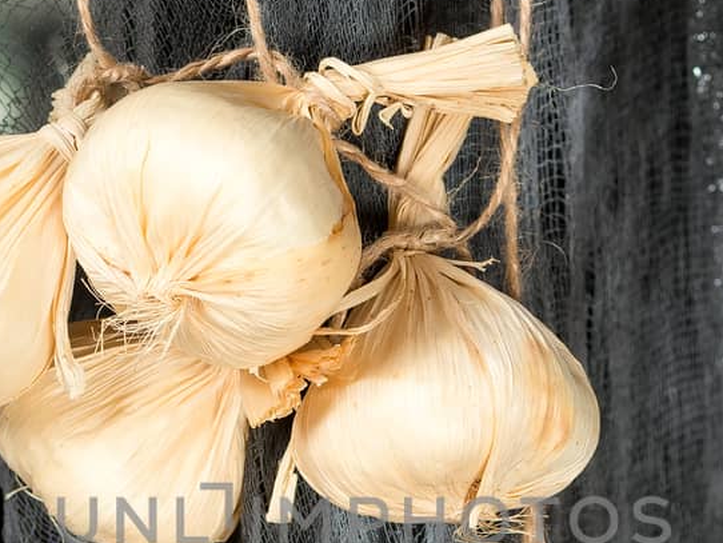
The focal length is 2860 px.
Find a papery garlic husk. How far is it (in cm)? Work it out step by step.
Position in the image: (447, 407)
Edge pixels: (291, 438), (586, 378)
Apparent span = sqrt((586 - 291)**2 + (438 - 378)**2) = 301 px
Physical span ~ 5.7 cm
Distance from the camera = focal length * physical span / apparent span = 2860 * 5.7 / 301 = 54.2 cm
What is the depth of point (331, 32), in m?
0.574
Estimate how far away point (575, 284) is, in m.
0.638
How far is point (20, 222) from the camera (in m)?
0.526
